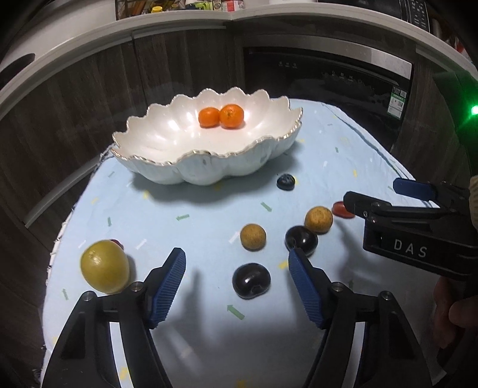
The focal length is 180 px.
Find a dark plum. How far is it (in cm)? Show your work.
Pixel: (251, 281)
Edges: (233, 288), (269, 272)
Apparent span = sqrt((269 - 233)^2 + (288 - 272)^2) = 39 px
Physical span ≈ 2.8 cm
Depth = focal length * physical span / apparent span = 180 * 2.8 / 39 = 12.9 cm
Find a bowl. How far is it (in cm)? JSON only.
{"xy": [167, 155], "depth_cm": 27.4}
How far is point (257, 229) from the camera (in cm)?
15.5
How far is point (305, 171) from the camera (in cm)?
23.4
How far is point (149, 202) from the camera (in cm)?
21.2
